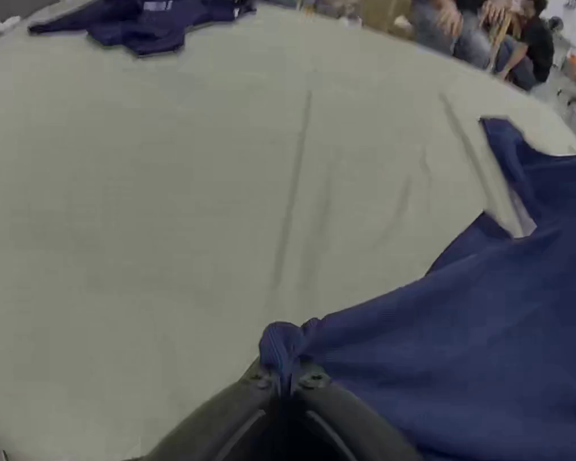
### Give me the depth of the spot at pixel (383, 53). Use mm. Tell me briefly.
Around 745 mm.

### Which is nearer in depth, the spot at pixel (385, 97) or the spot at pixel (111, 165)? Tell me briefly.
Looks like the spot at pixel (111, 165).

### What is the depth value of the spot at pixel (490, 266)? Use mm. Answer in a sentence.
It's about 297 mm away.

### Need depth of the spot at pixel (518, 96) from the camera. Use mm. Answer in a sentence.
That's 852 mm.

### I'd like the distance from the camera to the spot at pixel (258, 0). Use mm. Tell me briefly.
939 mm from the camera.

### depth of the spot at pixel (354, 22)
Use mm. Answer in a sentence.
It's 1490 mm away.

### Estimate the true distance between the spot at pixel (518, 96) and the spot at pixel (490, 266). Use mm. Tell me briefly.
933 mm or so.

